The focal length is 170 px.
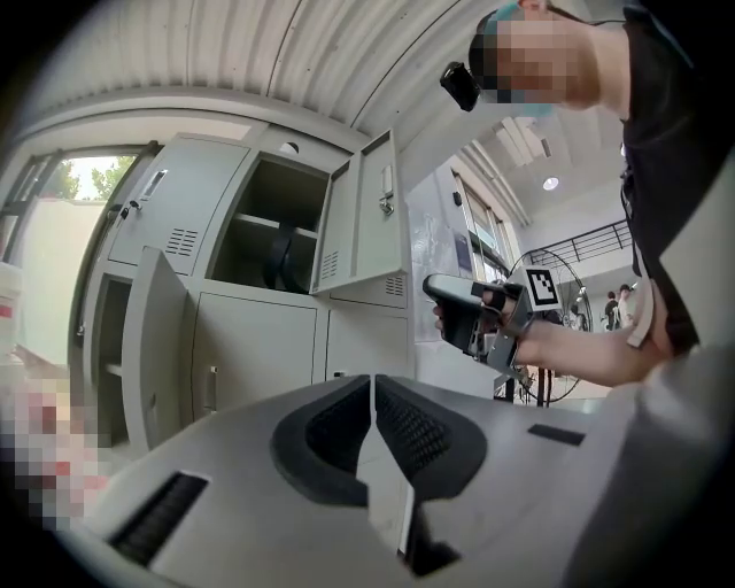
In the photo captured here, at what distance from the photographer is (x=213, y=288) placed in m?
0.29

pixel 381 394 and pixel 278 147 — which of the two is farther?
pixel 278 147

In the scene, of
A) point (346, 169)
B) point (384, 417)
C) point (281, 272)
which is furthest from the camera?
point (346, 169)

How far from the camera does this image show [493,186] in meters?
3.55

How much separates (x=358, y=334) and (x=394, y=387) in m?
0.37

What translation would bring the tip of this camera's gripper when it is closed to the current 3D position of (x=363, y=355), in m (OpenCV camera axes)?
(-0.029, 0.111, 0.336)

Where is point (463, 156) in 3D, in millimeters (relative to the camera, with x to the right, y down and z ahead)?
(1970, -2936, 2898)

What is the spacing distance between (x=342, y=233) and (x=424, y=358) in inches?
18.15

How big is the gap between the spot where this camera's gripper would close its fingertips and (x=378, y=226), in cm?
26.9

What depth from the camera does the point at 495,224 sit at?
4105 millimetres

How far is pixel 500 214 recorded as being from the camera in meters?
4.18

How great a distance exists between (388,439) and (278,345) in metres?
0.34

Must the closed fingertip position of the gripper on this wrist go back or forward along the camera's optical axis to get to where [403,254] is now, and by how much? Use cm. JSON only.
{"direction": "forward", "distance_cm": 15.1}

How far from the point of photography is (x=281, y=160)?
436 millimetres

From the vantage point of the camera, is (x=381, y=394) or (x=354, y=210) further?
(x=354, y=210)

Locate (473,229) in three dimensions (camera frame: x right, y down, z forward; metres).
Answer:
(1.873, -1.182, 2.813)

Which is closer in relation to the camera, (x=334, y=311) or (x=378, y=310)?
(x=334, y=311)

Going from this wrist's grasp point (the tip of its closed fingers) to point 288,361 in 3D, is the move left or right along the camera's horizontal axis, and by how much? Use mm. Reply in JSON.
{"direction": "left", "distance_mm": 190}

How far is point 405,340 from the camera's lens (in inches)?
21.03

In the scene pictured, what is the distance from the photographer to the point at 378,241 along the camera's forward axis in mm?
303

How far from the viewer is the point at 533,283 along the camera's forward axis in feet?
0.59

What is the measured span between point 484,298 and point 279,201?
71.0 centimetres

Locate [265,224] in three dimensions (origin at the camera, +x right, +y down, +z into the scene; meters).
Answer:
(-0.287, -0.189, 0.415)

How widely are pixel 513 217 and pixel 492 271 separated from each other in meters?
3.26

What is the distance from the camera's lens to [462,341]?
24.7 cm

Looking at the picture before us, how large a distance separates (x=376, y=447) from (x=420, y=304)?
0.55 metres

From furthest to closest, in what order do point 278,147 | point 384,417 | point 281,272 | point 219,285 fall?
point 278,147
point 281,272
point 219,285
point 384,417
